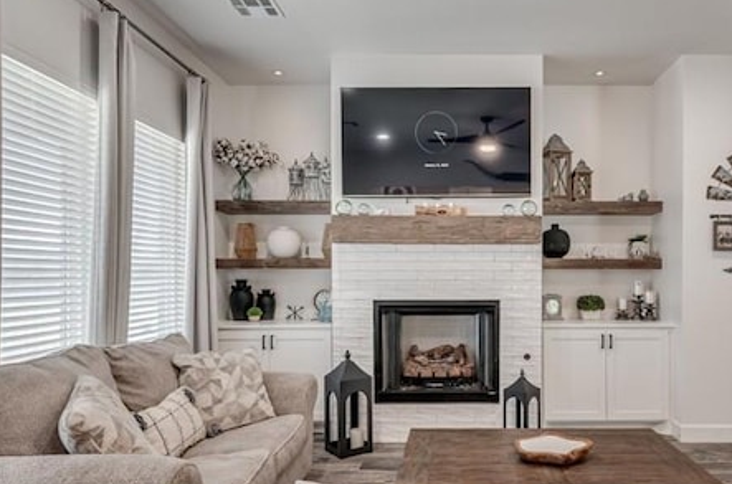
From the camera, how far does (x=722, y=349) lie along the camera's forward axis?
4.05 meters

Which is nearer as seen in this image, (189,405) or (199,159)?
(189,405)

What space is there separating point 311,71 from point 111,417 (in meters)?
3.47

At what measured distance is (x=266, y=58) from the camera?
15.1 feet

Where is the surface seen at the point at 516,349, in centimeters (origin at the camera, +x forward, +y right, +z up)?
(428, 118, -84)

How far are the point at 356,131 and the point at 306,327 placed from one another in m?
1.61

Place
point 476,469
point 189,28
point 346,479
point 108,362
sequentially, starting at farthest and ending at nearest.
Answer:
point 189,28 → point 346,479 → point 108,362 → point 476,469

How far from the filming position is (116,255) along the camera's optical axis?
129 inches

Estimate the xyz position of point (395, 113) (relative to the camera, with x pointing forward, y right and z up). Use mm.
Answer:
(4456, 244, 995)

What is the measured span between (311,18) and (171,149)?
1.40m

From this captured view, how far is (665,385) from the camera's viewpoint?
4.26 meters

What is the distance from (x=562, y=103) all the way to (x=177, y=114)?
126 inches

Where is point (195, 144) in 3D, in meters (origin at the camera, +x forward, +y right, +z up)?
(4.43, -1.26, 0.72)

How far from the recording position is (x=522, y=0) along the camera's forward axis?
3.48 m

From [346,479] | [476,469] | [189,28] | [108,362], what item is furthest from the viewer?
[189,28]

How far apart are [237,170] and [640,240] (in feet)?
11.8

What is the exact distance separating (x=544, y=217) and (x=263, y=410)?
303cm

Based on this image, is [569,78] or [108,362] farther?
[569,78]

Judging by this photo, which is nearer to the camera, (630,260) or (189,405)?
(189,405)

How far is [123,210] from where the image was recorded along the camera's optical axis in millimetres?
3348

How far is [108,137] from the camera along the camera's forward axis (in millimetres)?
3258

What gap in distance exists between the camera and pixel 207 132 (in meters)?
4.60

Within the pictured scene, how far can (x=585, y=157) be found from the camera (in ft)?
16.2
